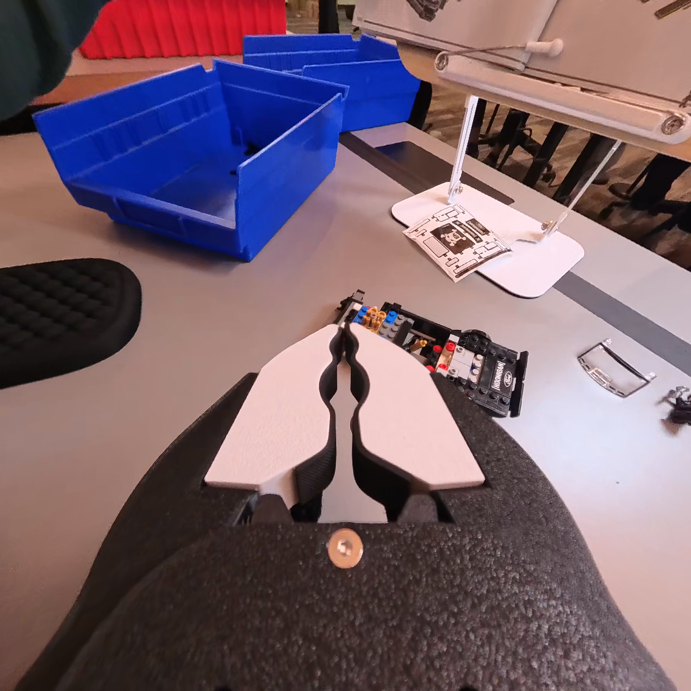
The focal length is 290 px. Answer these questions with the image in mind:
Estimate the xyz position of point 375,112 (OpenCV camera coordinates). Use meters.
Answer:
(0.058, -0.457, 0.569)

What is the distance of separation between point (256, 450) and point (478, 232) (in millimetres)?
385

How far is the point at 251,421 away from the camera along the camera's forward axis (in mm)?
78

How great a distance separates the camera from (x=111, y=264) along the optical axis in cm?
27.9

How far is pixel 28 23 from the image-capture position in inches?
7.60

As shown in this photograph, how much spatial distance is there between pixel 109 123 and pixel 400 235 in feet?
1.15

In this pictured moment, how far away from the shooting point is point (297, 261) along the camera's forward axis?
0.33 m

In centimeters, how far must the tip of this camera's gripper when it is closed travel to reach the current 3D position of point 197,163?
45.3

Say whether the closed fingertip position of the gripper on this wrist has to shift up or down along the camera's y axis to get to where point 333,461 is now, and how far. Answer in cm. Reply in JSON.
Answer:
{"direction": "down", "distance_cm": 3.9}

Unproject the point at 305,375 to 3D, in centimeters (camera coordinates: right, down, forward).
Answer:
(-1.3, 1.0, 9.4)

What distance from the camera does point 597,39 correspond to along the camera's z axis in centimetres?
21.5

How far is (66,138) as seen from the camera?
288 mm

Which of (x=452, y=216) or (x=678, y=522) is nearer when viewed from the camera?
(x=678, y=522)

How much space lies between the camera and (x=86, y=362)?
23.1 centimetres

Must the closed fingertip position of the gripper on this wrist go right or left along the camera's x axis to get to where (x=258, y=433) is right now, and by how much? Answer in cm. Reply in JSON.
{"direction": "left", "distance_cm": 2.2}

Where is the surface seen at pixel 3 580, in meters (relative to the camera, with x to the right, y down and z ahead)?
(-0.184, 0.126, 0.156)

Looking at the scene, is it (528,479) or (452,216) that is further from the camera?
(452,216)

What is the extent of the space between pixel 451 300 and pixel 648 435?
19.6cm

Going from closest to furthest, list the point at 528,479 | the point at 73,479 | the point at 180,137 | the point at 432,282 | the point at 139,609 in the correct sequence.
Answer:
the point at 139,609
the point at 528,479
the point at 73,479
the point at 432,282
the point at 180,137

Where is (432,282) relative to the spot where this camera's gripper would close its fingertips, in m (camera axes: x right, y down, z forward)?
(0.099, -0.063, 0.184)

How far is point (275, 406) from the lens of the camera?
8.3 cm

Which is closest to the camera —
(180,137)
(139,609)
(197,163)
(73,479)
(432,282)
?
(139,609)

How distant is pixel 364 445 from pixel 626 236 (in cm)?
244.9

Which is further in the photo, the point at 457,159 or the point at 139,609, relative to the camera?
the point at 457,159

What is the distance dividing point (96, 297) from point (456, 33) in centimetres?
39.0

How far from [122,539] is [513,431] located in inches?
9.84

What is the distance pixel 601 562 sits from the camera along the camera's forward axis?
0.598ft
